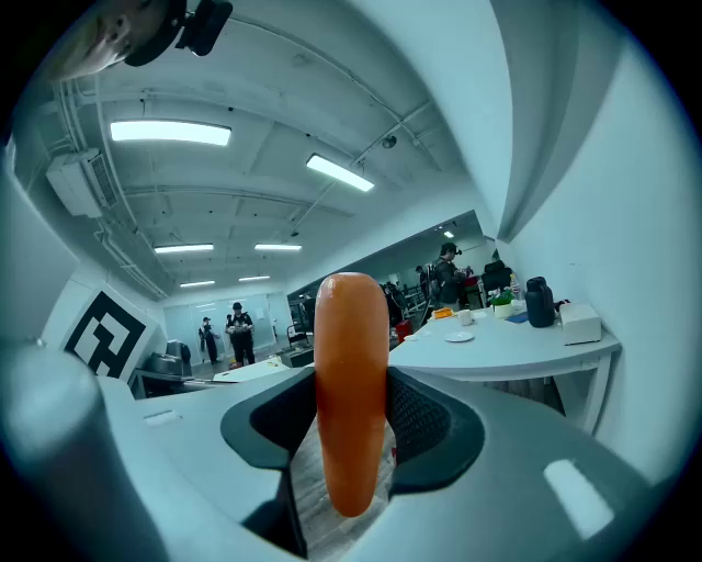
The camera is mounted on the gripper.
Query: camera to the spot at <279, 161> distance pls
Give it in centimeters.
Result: Close to 200.6 centimeters.
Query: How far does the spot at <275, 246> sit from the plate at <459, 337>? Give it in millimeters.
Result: They're about 3732 millimeters apart.
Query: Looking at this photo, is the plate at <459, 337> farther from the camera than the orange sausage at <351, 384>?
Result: Yes
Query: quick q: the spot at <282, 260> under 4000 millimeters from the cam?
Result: No
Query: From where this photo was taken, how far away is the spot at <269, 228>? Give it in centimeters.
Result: Its depth is about 391.0 centimeters.
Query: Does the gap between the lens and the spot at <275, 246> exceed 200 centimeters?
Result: Yes
